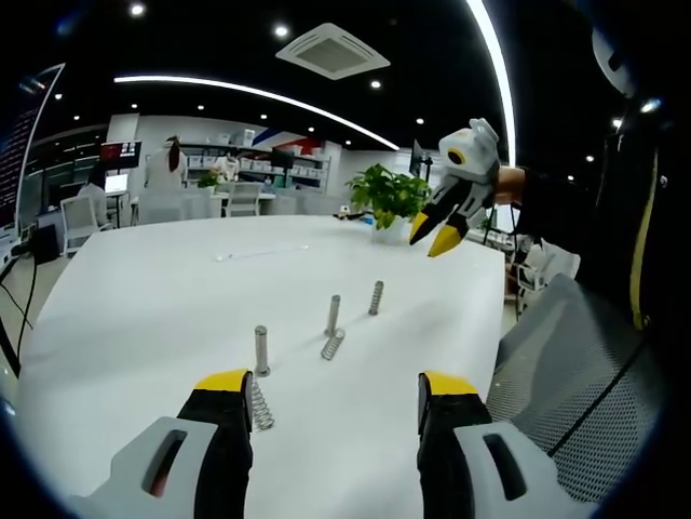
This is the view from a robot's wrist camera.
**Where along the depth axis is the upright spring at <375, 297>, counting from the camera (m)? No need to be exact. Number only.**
0.37

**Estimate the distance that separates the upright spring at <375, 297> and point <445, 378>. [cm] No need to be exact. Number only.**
27

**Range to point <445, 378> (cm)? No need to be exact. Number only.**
9

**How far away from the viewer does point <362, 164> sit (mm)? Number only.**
6341

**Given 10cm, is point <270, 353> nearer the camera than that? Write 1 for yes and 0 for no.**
0

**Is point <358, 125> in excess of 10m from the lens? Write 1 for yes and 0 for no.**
0

